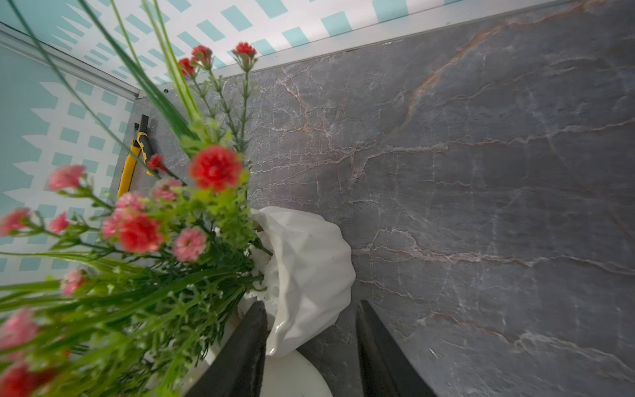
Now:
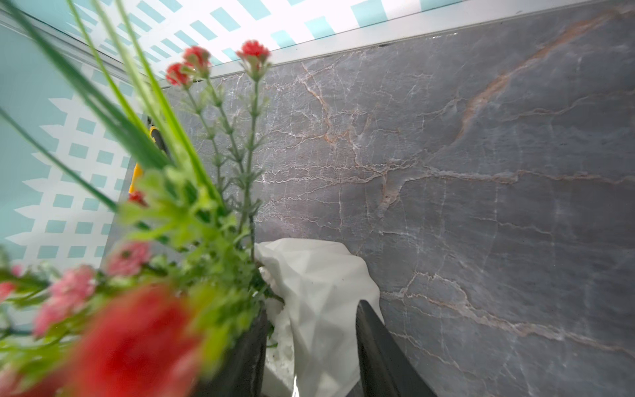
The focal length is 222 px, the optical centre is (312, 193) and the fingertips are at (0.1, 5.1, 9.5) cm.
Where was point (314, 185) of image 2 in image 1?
[295, 170]
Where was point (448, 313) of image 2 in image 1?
[403, 256]
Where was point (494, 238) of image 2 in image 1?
[433, 194]
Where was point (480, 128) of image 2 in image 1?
[420, 112]
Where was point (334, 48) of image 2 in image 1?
[309, 55]
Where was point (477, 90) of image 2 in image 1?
[417, 83]
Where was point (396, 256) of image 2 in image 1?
[363, 219]
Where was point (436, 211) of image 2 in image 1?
[392, 179]
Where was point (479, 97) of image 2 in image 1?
[419, 88]
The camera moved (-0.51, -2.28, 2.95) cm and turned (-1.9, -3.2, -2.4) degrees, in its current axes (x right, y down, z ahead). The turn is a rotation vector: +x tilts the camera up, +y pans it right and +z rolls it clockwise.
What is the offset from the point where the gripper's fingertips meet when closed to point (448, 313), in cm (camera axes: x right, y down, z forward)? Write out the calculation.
Match in image 1: (403, 256)
Lens distortion: small
With the camera's turn undone = (403, 256) rotated by (1.9, 3.2, 2.4) degrees = (414, 254)
Parallax in y = 254 − 313 = -59 px
Pixels from centre = 254 − 193 = 61 px
Depth = (focal length × move down − pixels from centre × move ahead) / parallax = (222 × (-2.28) − 61 × 2.95) / (-59) = (-506.16 − 179.95) / (-59) = -686.11 / (-59) = 11.6 cm
Right of the camera ≈ 7.1 cm
Down from the camera ≈ 5.8 cm
Offset = (right, down, depth) − fingertips = (7.1, 5.8, 11.6) − (0.1, 5.1, 9.5) = (7.0, 0.7, 2.1) cm
Would closing now pinch that exact spot? no
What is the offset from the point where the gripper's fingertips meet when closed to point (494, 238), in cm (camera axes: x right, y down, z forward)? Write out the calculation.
Match in image 1: (433, 194)
Lens distortion: small
With the camera's turn undone = (433, 194) rotated by (1.9, 3.2, 2.4) degrees = (450, 192)
Parallax in y = 192 − 238 = -46 px
Pixels from centre = 192 − 193 = -1 px
Depth = (focal length × move down − pixels from centre × move ahead) / parallax = (222 × (-2.28) − (-1) × 2.95) / (-46) = (-506.16 − (-2.95)) / (-46) = -503.21 / (-46) = 10.9 cm
Right of the camera = (x − centre x) × depth / focal length = (494 − 312) × 10.9 / 222 = 8.9 cm
Down from the camera = (y − centre y) × depth / focal length = (238 − 193) × 10.9 / 222 = 2.2 cm
Offset = (right, down, depth) − fingertips = (8.9, 2.2, 10.9) − (0.1, 5.1, 9.5) = (8.8, -2.9, 1.4) cm
Would closing now pinch that exact spot? no
